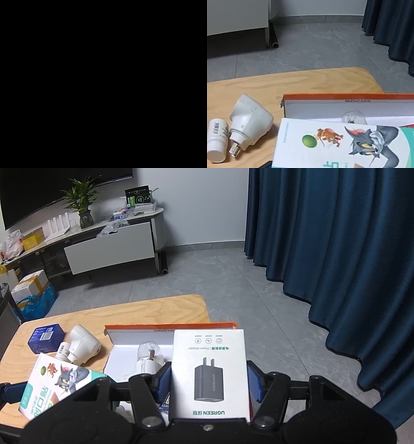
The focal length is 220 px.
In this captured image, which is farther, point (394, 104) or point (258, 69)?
point (258, 69)

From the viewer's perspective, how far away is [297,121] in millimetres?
141

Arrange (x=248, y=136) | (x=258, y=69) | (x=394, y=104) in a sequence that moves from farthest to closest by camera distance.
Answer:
(x=258, y=69)
(x=394, y=104)
(x=248, y=136)

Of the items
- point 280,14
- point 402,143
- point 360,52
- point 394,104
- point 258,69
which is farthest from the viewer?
point 280,14

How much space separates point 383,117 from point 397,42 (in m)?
1.00

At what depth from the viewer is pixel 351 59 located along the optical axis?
1252mm

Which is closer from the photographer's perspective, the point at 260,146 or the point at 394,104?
the point at 260,146

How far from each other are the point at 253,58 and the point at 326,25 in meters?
0.68

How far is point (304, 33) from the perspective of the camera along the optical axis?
150.6cm

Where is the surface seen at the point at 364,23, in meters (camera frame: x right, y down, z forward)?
(0.381, -0.461, 1.564)

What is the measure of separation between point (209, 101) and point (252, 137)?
14.2 centimetres

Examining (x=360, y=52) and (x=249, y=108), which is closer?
(x=249, y=108)

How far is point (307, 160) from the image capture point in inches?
4.71

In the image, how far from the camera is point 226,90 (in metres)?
0.38

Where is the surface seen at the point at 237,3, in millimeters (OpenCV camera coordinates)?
(-371, -400, 1002)

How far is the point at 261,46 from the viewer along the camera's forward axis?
4.352 ft

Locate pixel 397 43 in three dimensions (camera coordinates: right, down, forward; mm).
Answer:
(496, -251, 1207)

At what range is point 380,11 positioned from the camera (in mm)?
1332

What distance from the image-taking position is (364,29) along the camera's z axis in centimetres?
154.5

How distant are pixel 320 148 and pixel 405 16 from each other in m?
1.18

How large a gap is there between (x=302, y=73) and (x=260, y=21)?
0.77 m

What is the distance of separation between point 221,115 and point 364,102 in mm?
225

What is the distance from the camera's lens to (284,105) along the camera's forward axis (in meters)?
0.31
